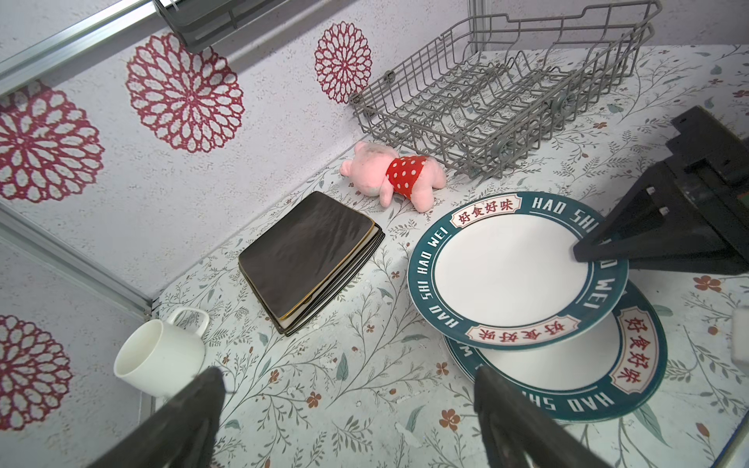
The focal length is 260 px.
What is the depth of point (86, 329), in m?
0.497
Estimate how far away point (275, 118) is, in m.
0.649
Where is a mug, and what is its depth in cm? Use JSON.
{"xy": [162, 353], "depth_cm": 38.0}
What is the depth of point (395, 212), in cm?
50.0
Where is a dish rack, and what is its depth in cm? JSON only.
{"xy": [461, 106], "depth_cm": 64.2}
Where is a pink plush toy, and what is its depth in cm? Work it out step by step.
Location: (380, 172)
Opposite edges: (385, 207), (398, 154)
Span in pixels = √((398 − 385)² + (207 − 154)²) = 55 px
Real span ≈ 9.6 cm
Distance = focal length × real span ÷ span in pixels = 260 × 9.6 ÷ 55 = 45.4 cm
